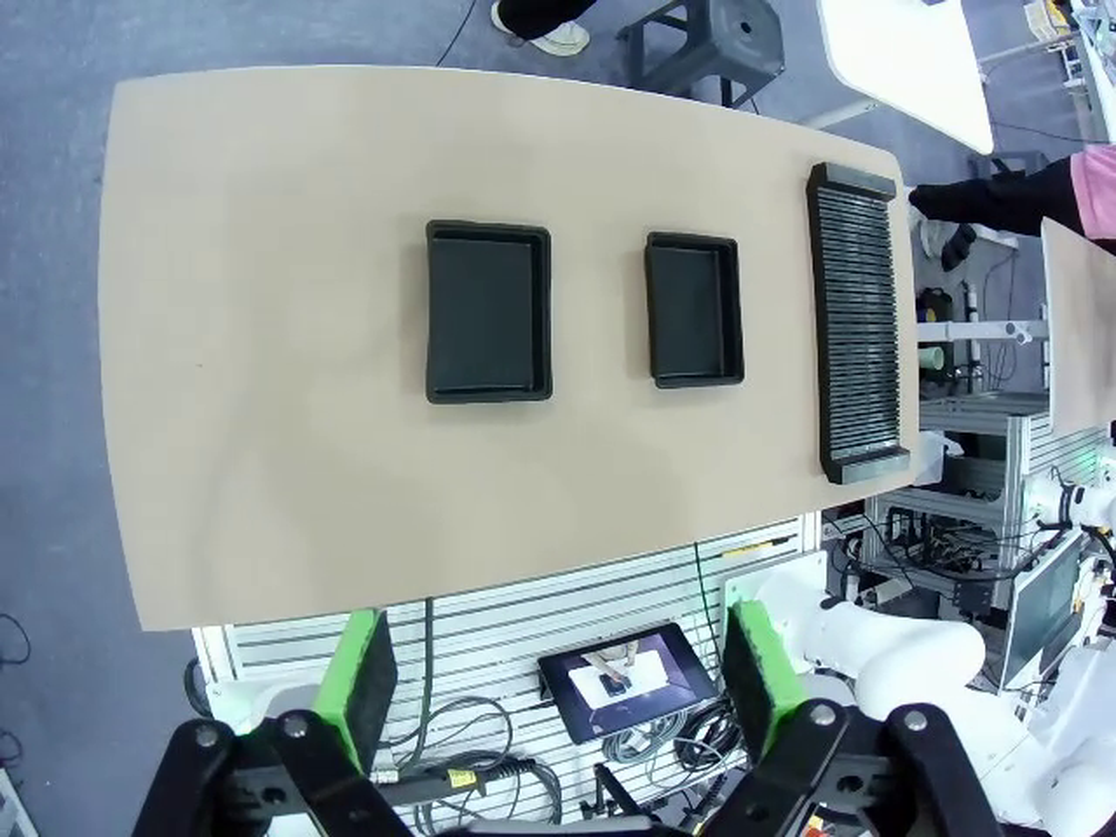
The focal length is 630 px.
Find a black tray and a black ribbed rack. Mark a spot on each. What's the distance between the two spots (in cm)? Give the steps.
Black tray: pixel (490, 269), depth ~ 67.4 cm
Black ribbed rack: pixel (846, 199), depth ~ 86.2 cm
Difference in the image plane ~ 55.1 cm
Depth difference = 86.2 - 67.4 = 18.8 cm
Straight-line distance = sqrt(difference in the image plane**2 + depth difference**2) = sqrt(55.1**2 + 18.8**2) = 58.2 cm
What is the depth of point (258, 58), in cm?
125.7
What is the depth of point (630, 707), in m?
0.840
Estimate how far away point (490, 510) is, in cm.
69.9
